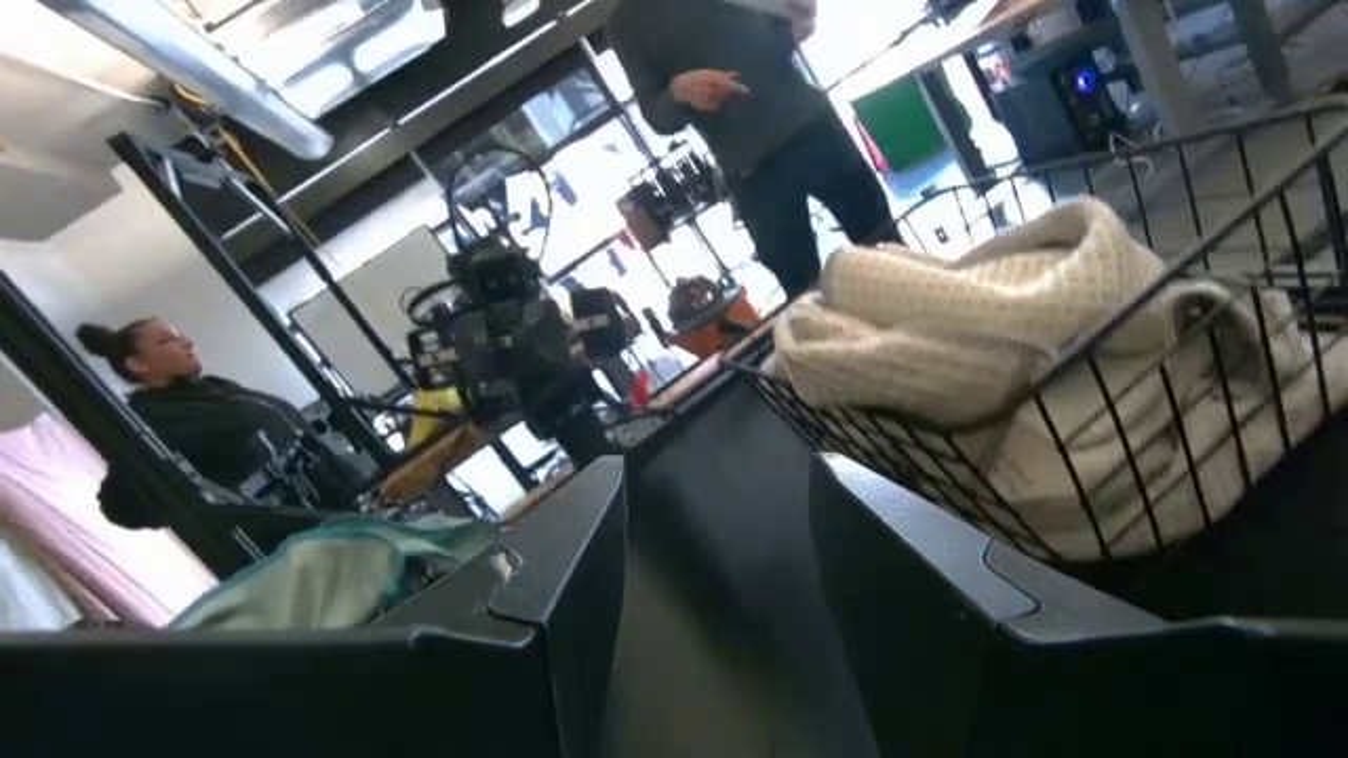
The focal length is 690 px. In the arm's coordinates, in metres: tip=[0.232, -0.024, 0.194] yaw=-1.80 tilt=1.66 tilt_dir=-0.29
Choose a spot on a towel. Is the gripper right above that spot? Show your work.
Towel: pixel (929, 337)
Where the gripper would land: below the picture
Gap right in the picture ~ 0.069 m
Gap up in the picture ~ 0.148 m
Picture right, in the arm's axes = (cos(yaw), sin(yaw)) = (cos(-1.80), sin(-1.80)) = (-0.227, -0.974)
Picture up, in the arm's axes = (-sin(yaw), cos(yaw)) = (0.974, -0.227)
Move = gap right * picture right + gap up * picture up = 0.069 * (-0.227, -0.974) + 0.148 * (0.974, -0.227) = (0.128, -0.101) m
Goal = tip + move = (0.232, -0.024) + (0.128, -0.101) = (0.360, -0.125) m
Length of the move = sqrt(0.128**2 + (-0.101)**2) = 0.163 m
Lined up (within 0.02 m)? 0.163 >= 0.02, so no
